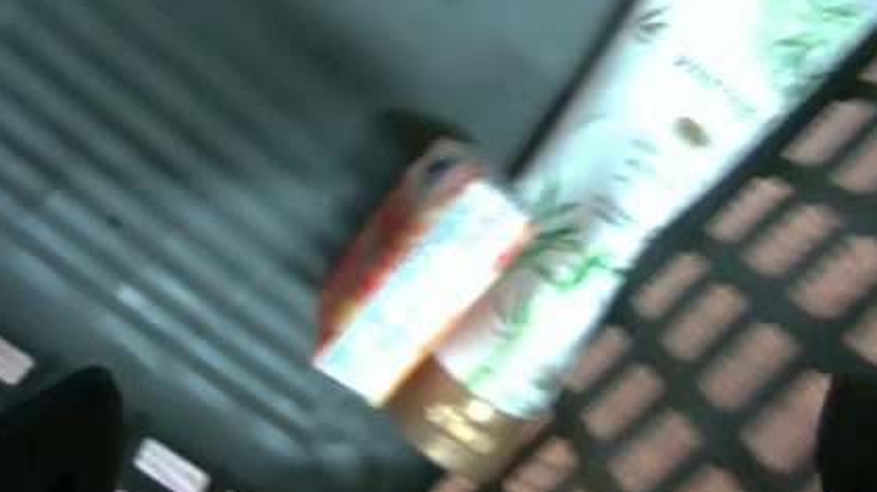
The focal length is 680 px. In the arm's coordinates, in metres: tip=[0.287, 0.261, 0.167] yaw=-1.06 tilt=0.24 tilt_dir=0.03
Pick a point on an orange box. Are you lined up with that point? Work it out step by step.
Orange box: at (448, 228)
Spot straight below the gripper: (415, 199)
Error right in the picture ~ 0.008 m
Error up in the picture ~ -0.006 m
Picture right, in the arm's axes = (cos(yaw), sin(yaw)) = (cos(-1.06), sin(-1.06)) = (0.489, -0.872)
Picture up, in the arm's axes = (-sin(yaw), cos(yaw)) = (0.872, 0.489)
Move = error right * picture right + error up * picture up = 0.008 * (0.489, -0.872) + (-0.006) * (0.872, 0.489) = (-0.001, -0.010) m
Target = tip + move = (0.287, 0.261) + (-0.001, -0.010) = (0.286, 0.251) m
Distance to move = sqrt((-0.001)**2 + (-0.010)**2) = 0.010 m
Lined up (within 0.02 m)? 0.010 < 0.02, so yes
